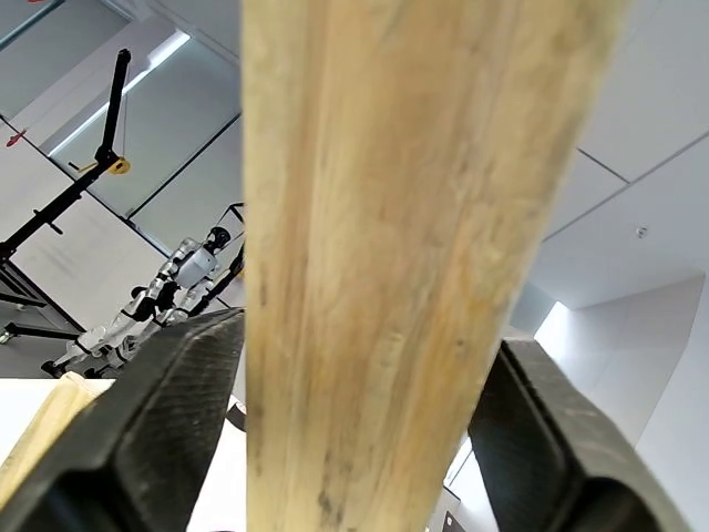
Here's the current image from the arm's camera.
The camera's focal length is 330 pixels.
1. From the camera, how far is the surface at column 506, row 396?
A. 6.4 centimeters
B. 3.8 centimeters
A
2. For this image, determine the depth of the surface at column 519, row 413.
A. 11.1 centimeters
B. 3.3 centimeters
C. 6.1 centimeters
C
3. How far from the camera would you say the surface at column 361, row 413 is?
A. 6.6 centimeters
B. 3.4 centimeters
A
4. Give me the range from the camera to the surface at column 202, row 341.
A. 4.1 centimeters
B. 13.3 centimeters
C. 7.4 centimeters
C
